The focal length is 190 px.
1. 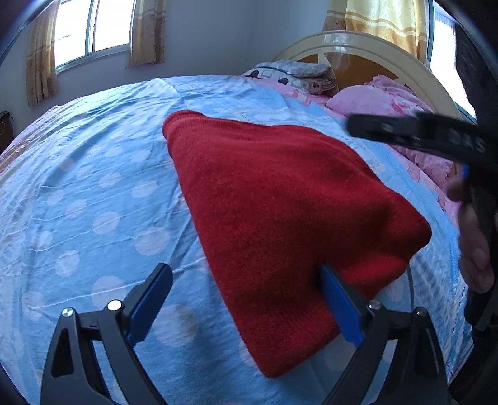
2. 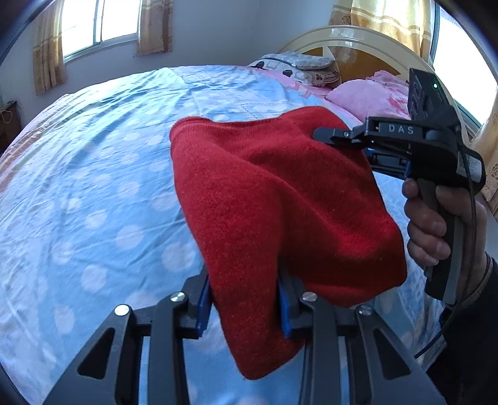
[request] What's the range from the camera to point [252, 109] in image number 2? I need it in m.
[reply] Approximately 0.402 meters.
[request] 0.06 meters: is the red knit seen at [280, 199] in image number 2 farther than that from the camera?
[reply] Yes.
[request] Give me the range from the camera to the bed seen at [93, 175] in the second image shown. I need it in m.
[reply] Approximately 0.208 meters.
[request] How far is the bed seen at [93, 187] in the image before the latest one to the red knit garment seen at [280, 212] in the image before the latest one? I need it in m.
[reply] Approximately 0.209 meters.
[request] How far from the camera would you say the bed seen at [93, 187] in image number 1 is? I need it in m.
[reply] Approximately 0.172 meters.
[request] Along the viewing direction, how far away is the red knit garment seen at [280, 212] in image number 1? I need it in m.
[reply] Approximately 0.108 meters.
